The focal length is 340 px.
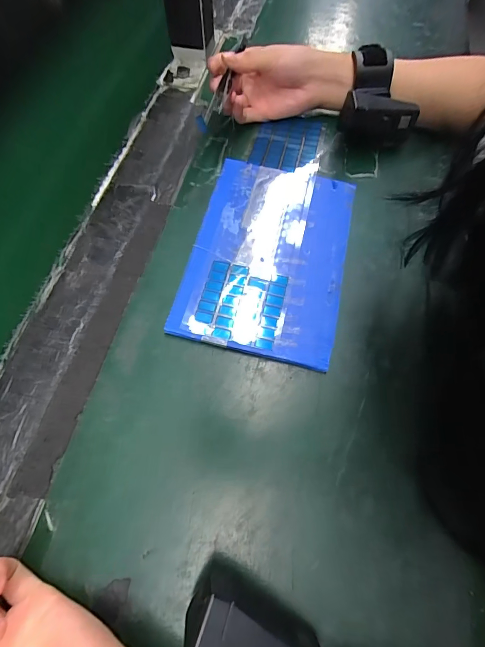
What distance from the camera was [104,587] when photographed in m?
0.19

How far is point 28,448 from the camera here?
8.66 inches

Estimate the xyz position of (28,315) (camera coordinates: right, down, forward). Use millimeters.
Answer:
(-169, -6, 265)

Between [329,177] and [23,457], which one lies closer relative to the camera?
[23,457]

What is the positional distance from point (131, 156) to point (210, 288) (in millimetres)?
175

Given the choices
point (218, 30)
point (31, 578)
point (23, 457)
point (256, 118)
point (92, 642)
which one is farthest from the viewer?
point (218, 30)

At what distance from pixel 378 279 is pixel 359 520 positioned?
0.18 m

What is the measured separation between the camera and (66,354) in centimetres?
24.8

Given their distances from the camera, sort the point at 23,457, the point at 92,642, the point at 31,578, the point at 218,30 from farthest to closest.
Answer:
1. the point at 218,30
2. the point at 23,457
3. the point at 31,578
4. the point at 92,642

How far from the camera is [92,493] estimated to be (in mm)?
211

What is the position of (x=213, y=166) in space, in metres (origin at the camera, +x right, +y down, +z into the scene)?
(-0.029, -0.157, 0.336)

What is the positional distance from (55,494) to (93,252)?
0.18 metres

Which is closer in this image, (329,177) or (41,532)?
(41,532)

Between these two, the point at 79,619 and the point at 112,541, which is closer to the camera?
the point at 79,619

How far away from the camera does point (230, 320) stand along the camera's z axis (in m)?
0.25

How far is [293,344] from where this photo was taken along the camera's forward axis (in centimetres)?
24.9

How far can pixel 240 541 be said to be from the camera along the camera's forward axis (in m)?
0.20

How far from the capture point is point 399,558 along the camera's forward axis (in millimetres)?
201

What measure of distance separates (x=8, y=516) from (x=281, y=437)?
0.575ft

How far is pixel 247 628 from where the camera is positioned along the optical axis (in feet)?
0.50

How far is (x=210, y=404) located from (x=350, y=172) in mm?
260

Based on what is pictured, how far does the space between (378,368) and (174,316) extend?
0.16 meters

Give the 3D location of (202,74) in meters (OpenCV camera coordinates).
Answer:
(-0.045, -0.279, 0.378)
